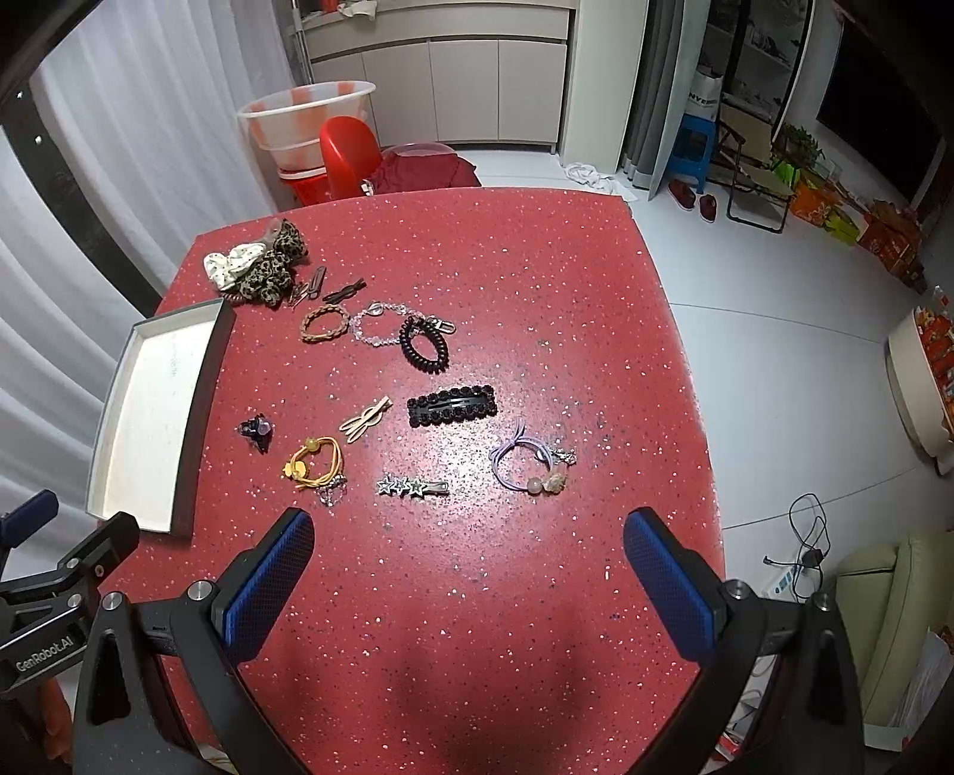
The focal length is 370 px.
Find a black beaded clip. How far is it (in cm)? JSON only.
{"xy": [455, 405], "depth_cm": 33.3}
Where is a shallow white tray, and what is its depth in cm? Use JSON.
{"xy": [183, 375], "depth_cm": 36.7}
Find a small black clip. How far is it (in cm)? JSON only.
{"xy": [359, 284], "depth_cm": 40.1}
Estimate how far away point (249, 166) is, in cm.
81.9
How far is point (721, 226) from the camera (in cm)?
127.8
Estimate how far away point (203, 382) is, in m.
0.338
